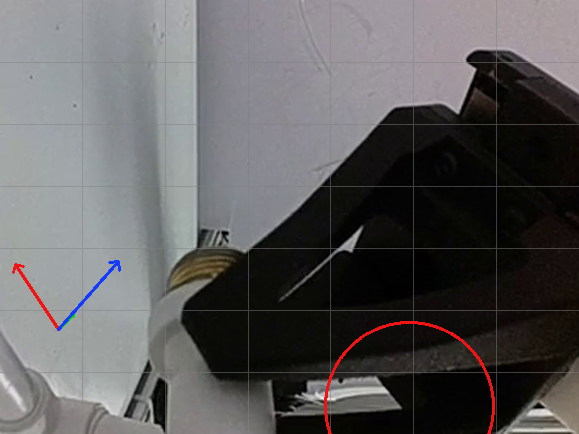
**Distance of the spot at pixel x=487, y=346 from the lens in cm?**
Seen from the camera, the spot at pixel x=487, y=346 lies at a depth of 9.9 cm.

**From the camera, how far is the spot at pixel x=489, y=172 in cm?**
The spot at pixel x=489, y=172 sits 12.4 cm from the camera.

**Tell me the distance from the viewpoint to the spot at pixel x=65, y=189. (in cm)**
The range from the camera to the spot at pixel x=65, y=189 is 30.3 cm.

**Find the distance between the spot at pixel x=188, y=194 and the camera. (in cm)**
The camera sees the spot at pixel x=188, y=194 at a depth of 64.0 cm.

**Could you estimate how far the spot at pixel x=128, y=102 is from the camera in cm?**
The camera is separated from the spot at pixel x=128, y=102 by 39.6 cm.

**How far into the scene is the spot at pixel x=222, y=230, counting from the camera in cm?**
The distance from the camera to the spot at pixel x=222, y=230 is 73.9 cm.

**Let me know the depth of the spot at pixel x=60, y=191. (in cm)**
Measured from the camera, the spot at pixel x=60, y=191 is 29.7 cm away.

